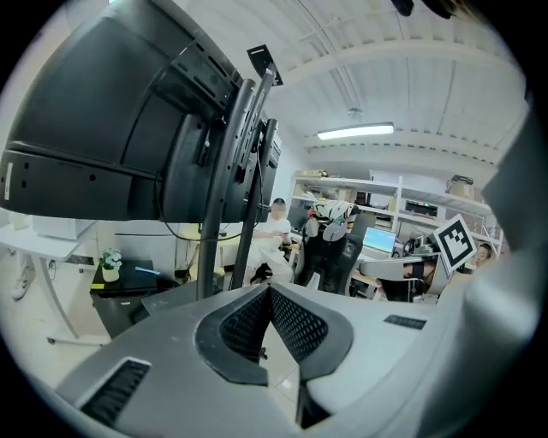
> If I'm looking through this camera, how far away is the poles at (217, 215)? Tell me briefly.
Approximately 1.1 feet.
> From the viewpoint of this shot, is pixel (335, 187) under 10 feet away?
yes
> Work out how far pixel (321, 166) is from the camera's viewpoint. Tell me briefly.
Roughly 10.2 feet from the viewpoint.
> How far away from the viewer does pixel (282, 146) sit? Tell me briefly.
Approximately 7.5 feet.
